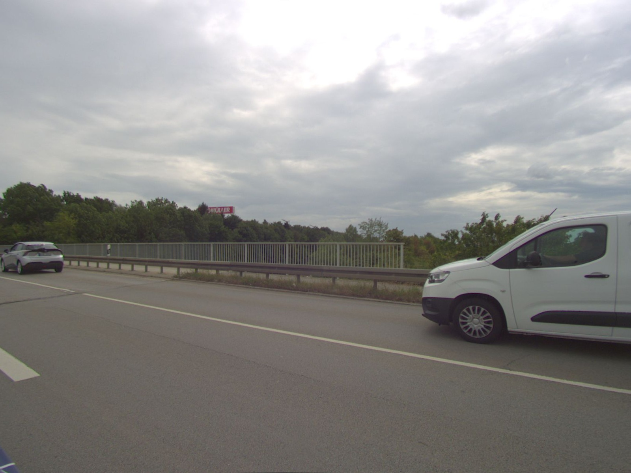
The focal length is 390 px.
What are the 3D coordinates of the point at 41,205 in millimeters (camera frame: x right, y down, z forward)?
(-48456, -5263, 66341)

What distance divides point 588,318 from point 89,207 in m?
70.8

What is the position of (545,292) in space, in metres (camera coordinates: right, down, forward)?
(2.94, 0.70, 5.27)

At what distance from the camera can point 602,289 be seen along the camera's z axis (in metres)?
5.02

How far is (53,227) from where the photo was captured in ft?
187

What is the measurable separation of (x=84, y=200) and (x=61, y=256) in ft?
209

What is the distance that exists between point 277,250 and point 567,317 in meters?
12.1

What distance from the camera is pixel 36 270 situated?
16680 mm

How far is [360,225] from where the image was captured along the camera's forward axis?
45.7 metres

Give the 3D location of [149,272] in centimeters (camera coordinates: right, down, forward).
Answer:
(-728, 156, 1678)

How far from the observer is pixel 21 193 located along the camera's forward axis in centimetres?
6645

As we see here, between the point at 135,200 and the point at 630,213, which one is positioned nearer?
the point at 630,213

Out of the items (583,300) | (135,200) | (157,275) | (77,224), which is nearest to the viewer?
(583,300)

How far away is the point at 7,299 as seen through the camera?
9734 mm

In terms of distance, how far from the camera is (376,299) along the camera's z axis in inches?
375

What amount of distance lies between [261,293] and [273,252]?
579 cm

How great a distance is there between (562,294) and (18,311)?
985 cm

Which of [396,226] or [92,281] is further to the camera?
[396,226]

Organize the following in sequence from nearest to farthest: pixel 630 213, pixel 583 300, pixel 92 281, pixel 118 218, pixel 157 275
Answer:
pixel 583 300, pixel 630 213, pixel 92 281, pixel 157 275, pixel 118 218

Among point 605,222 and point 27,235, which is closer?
point 605,222

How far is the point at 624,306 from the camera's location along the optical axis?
490 centimetres

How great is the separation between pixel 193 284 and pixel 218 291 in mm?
2057

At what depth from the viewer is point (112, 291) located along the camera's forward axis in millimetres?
11365
